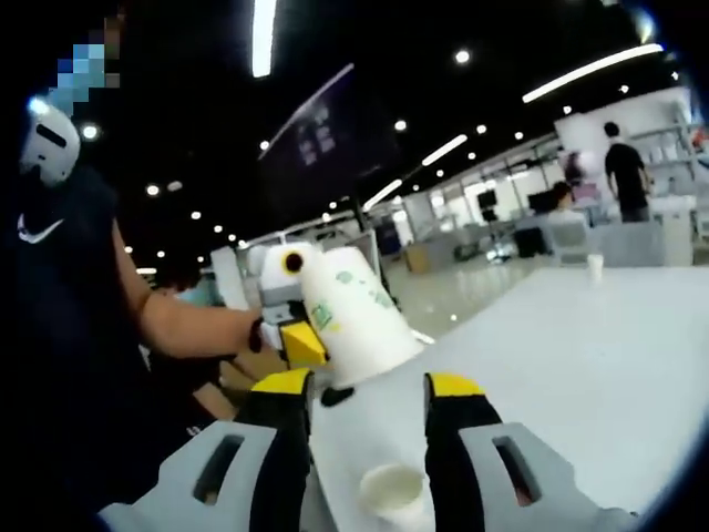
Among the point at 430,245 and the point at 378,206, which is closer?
the point at 430,245

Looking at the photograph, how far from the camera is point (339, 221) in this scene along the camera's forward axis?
644.3 cm

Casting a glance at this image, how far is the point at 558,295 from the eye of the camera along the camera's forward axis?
63.1cm

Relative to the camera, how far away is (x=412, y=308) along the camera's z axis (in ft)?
12.011

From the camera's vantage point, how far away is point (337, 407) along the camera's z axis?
1.708ft

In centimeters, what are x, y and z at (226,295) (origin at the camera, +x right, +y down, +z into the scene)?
(-384.2, 69.5, 565.6)

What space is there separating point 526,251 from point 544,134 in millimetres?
2776

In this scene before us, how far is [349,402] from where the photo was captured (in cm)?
52.9

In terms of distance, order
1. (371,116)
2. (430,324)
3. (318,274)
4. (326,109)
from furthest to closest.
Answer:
(430,324) > (326,109) > (371,116) > (318,274)

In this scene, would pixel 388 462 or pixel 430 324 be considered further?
pixel 430 324

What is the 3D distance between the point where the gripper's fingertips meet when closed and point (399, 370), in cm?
54.3

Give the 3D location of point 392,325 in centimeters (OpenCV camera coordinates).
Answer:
(1.6, 3.2, 13.3)

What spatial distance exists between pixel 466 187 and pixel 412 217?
5.116 feet

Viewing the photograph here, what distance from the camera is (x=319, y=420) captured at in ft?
1.563

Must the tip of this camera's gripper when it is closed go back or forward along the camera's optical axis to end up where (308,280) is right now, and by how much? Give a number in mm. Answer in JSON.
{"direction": "forward", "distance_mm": 25}

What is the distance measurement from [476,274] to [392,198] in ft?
9.322

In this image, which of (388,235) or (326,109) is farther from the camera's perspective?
(388,235)

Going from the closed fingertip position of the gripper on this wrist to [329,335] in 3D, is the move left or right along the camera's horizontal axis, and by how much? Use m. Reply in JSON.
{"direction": "left", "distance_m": 0.033}

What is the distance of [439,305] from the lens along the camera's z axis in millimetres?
3413

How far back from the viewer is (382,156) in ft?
1.678

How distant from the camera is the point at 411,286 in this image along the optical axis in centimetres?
495.4

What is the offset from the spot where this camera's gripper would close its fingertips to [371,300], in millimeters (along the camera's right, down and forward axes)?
(-8, -37, 10)

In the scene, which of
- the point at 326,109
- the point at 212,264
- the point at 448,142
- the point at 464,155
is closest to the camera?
the point at 326,109

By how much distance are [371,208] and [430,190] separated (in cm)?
158.6

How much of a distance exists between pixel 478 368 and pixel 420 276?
16.750ft

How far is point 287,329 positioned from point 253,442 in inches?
4.48

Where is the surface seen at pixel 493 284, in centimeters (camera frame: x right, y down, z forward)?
(204.7, 22.6, 337.5)
